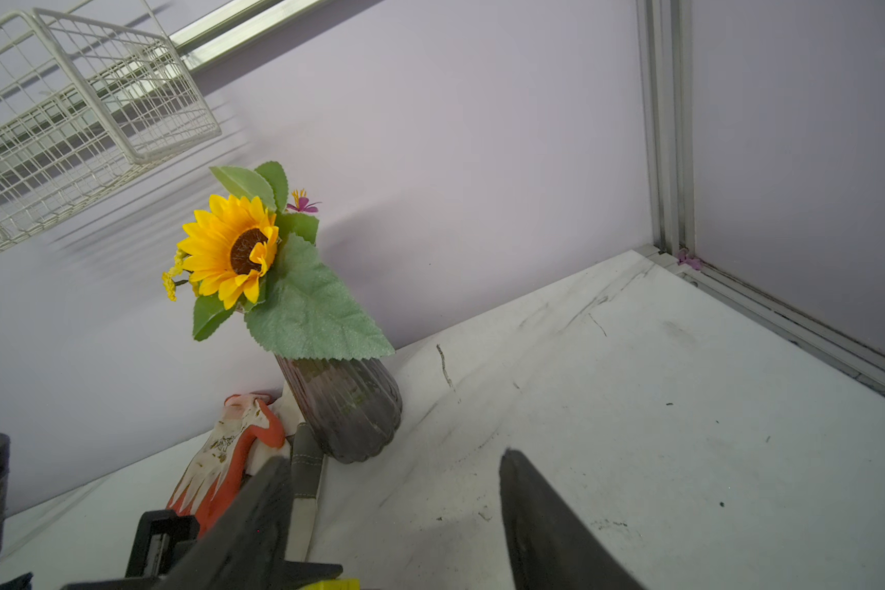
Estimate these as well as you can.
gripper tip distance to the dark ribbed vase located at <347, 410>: 0.255 metres
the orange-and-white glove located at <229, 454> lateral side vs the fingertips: Left
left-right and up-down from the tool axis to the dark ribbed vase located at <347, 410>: Left 0.039 metres, down 0.175 metres
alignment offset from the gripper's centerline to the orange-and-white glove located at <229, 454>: Left 0.187 metres, down 0.277 metres
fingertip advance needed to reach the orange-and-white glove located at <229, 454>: 0.214 metres
